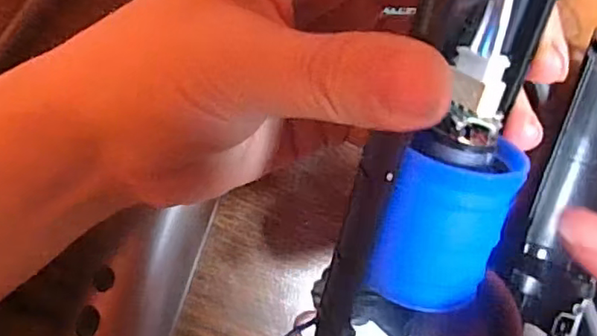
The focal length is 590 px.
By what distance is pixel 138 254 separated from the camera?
20.8 cm

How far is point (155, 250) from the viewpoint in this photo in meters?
0.21

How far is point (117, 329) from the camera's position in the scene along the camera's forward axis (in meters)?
0.21

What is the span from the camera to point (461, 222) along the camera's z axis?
0.13 meters

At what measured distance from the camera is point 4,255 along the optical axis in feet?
0.61

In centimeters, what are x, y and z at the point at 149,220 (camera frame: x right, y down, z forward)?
(-5.3, 1.9, 20.9)

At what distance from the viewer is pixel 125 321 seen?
8.20 inches

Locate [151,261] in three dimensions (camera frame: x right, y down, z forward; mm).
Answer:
(-53, 34, 210)

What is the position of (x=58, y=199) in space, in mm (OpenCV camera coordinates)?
(-70, 9, 169)

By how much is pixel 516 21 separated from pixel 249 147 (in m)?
0.08

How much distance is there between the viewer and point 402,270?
0.416ft

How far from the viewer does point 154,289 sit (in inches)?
8.33

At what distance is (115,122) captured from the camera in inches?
5.67
